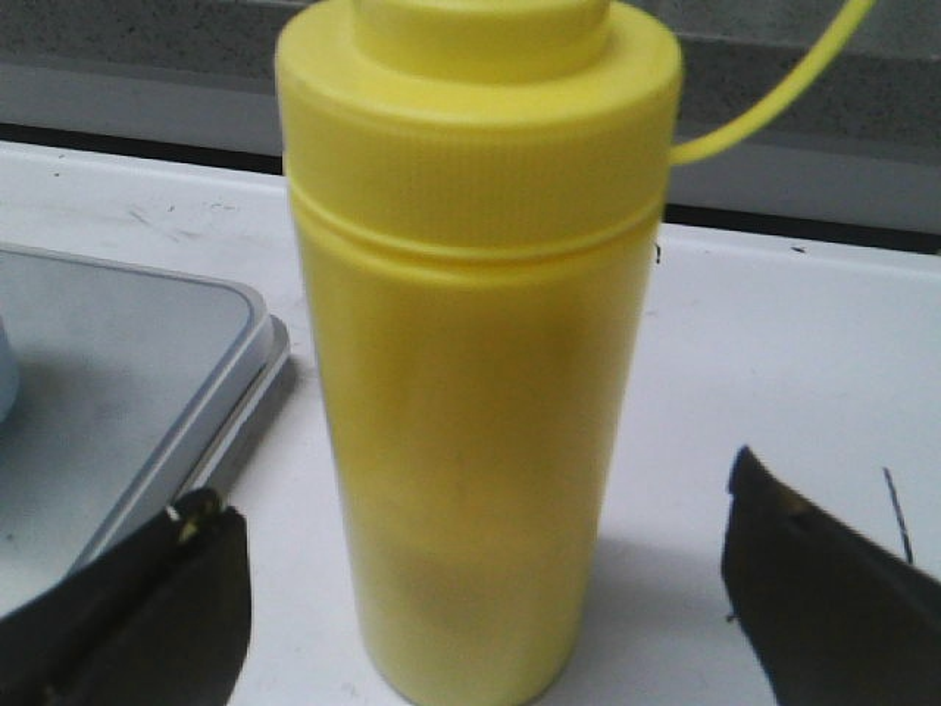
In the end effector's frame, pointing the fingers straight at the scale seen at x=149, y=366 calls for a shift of 10.7 cm to the left and 2.1 cm down.
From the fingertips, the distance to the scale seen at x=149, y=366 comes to 16.1 cm.
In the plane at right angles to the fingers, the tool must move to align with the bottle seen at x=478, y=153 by 0.1 cm to the left and 6.0 cm up.
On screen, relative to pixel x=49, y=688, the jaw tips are higher.
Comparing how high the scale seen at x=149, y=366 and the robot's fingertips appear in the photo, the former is higher.
